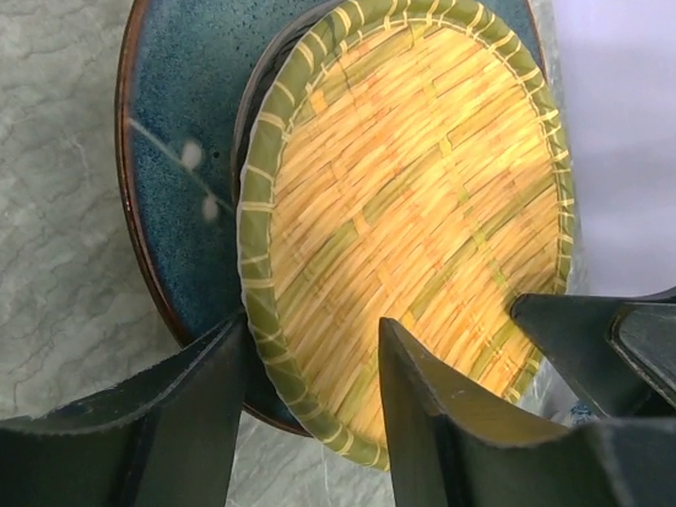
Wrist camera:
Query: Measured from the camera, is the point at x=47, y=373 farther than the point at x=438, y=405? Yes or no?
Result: Yes
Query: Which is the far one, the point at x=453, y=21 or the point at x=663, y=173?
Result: point at x=663, y=173
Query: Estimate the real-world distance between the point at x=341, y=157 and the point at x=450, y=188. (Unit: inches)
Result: 2
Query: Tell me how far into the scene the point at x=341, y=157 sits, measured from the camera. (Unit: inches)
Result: 6
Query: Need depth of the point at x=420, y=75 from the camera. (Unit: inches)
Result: 7
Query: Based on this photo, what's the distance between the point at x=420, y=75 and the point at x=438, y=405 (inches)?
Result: 5
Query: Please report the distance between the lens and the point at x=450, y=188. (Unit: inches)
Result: 8
